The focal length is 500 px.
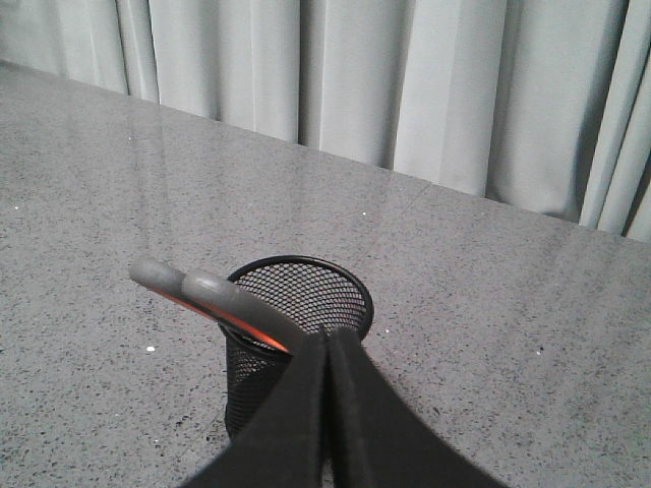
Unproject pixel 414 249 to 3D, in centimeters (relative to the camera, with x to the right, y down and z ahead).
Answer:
(9.1, 1.7, 53.1)

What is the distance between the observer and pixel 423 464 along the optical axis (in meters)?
0.064

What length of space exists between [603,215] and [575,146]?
9.0 centimetres

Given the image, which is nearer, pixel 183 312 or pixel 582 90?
pixel 183 312

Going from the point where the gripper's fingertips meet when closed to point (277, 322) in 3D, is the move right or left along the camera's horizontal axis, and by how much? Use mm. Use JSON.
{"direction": "left", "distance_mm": 21}

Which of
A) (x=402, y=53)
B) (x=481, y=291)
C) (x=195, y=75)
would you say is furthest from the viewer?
(x=195, y=75)

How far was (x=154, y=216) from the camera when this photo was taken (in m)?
0.536

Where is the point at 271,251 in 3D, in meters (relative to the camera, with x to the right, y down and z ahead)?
(-0.059, 0.018, 0.501)

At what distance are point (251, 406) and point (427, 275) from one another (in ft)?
0.859

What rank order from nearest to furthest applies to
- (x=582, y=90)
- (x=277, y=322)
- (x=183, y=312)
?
1. (x=277, y=322)
2. (x=183, y=312)
3. (x=582, y=90)

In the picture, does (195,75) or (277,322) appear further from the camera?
(195,75)

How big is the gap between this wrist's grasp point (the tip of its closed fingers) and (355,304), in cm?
18.5

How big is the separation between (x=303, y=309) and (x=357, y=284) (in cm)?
5.0

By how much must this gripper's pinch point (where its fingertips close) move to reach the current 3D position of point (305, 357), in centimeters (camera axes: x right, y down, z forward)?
(-0.5, -0.8, -2.0)

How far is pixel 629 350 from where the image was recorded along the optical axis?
0.421m

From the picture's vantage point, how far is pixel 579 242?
1.874 ft

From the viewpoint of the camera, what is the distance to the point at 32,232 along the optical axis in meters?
0.487

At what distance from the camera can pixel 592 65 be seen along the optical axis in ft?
1.859

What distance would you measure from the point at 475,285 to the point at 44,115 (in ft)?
2.206

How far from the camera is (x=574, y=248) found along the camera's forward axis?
0.559 m

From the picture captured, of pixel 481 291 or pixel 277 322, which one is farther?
pixel 481 291

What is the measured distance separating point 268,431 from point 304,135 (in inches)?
28.43

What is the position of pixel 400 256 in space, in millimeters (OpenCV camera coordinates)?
(73, 24, 515)

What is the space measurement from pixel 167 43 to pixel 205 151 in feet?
0.725

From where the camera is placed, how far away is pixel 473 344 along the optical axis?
0.412m

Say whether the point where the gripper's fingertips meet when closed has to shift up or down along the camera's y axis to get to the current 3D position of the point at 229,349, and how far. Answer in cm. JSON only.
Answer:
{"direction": "down", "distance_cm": 3.2}

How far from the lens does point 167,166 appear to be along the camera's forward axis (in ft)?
2.119
